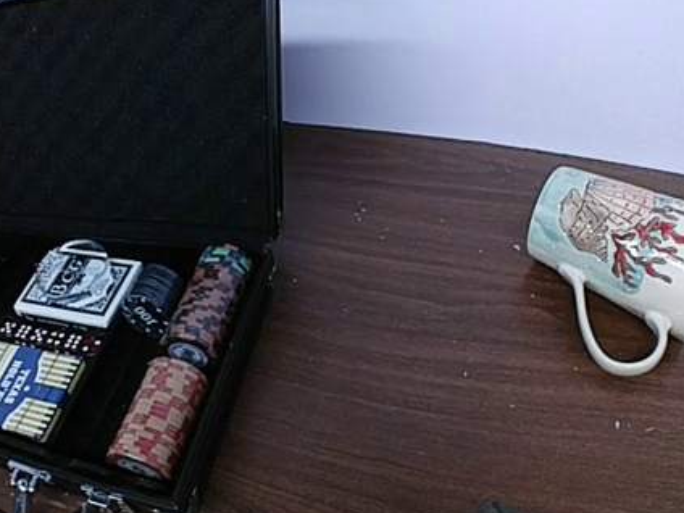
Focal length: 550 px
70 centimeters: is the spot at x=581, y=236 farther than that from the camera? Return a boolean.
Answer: False
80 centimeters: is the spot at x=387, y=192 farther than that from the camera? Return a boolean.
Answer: False
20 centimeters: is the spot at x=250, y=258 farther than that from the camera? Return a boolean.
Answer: True
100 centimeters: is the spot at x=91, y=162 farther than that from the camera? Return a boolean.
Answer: False
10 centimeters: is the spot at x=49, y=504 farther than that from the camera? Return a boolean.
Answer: True
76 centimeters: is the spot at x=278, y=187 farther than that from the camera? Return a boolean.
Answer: False
